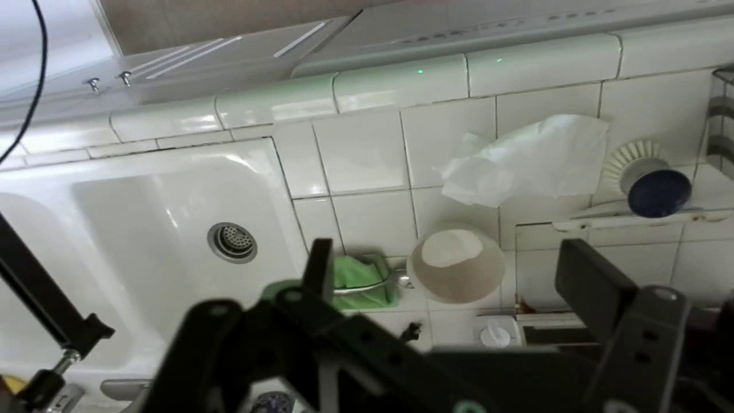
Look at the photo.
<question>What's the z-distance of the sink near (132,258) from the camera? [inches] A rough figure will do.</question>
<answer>32 in.</answer>
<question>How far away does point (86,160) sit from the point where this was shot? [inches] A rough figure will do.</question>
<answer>24 in.</answer>
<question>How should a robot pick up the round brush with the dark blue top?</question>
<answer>Grip it by the blue top, not the bristles</answer>
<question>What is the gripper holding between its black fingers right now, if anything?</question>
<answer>Nothing, it seems to be empty</answer>
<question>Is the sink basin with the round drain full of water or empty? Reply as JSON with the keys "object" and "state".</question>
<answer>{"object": "sink basin", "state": "empty"}</answer>
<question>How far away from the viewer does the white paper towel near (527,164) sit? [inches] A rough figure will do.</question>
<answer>18 in.</answer>
